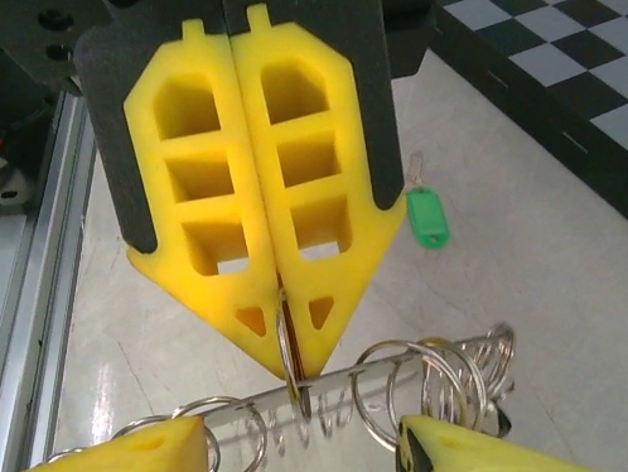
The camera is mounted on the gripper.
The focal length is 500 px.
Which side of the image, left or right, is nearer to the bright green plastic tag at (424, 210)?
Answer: right
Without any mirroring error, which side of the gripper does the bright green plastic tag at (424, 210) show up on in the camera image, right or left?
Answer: right
